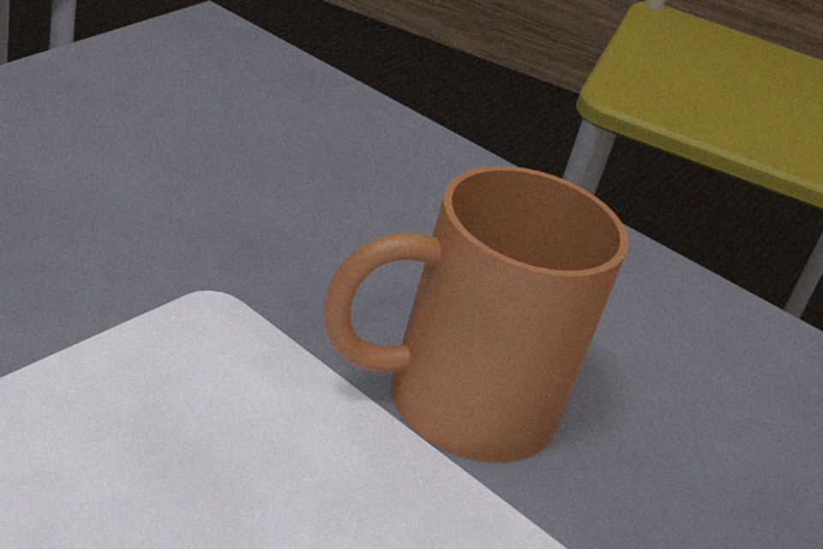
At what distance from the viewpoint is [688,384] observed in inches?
21.46

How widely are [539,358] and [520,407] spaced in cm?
2.4

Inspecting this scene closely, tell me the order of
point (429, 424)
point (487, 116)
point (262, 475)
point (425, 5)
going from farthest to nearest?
point (425, 5) > point (487, 116) > point (429, 424) > point (262, 475)

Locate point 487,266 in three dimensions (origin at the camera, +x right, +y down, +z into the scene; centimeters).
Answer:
(2.6, -0.3, 42.8)

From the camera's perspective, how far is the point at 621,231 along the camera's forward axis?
1.502 feet

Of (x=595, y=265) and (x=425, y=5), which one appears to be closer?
(x=595, y=265)

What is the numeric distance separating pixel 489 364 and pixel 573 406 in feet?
0.265

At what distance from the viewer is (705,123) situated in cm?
155.1

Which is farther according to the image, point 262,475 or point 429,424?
point 429,424

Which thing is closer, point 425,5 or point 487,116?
point 487,116

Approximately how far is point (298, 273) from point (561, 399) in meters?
0.139

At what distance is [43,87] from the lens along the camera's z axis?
2.051 ft

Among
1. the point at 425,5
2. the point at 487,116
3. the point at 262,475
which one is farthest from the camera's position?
the point at 425,5

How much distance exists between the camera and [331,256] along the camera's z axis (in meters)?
0.563

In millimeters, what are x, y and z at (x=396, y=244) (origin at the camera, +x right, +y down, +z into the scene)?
(-5, -10, 440)

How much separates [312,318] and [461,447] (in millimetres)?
93

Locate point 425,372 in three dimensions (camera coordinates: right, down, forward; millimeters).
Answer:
(5, 37, 466)

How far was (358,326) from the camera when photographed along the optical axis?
1.726ft

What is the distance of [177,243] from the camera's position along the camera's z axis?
0.545 m

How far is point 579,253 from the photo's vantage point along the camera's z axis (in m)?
0.483

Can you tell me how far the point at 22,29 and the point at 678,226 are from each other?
1.269 metres

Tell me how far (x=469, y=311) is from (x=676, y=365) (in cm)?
15.3

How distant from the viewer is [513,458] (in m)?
0.478
